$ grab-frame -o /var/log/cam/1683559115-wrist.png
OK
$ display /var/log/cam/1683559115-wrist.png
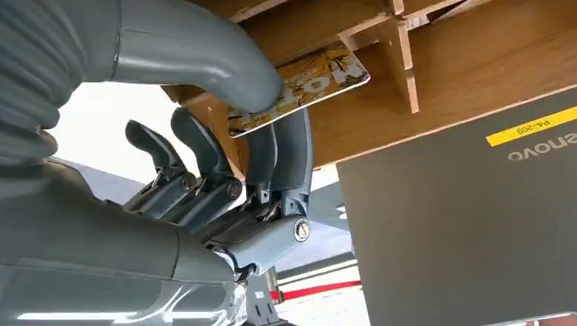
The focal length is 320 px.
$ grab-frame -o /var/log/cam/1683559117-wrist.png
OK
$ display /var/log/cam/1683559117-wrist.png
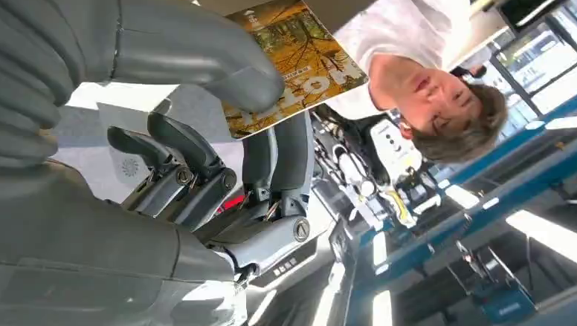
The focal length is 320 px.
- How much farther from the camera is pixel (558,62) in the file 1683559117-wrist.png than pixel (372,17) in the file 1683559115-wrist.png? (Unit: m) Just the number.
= 3.870
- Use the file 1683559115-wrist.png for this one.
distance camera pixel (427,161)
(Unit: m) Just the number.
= 0.303
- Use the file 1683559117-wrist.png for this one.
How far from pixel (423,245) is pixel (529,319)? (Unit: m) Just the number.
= 2.025
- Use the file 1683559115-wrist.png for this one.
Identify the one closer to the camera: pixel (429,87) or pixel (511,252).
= pixel (429,87)
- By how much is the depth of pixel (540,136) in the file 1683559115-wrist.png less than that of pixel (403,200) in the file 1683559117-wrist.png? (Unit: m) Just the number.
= 1.787
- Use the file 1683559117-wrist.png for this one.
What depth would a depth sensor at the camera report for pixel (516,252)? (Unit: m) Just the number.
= 3.040
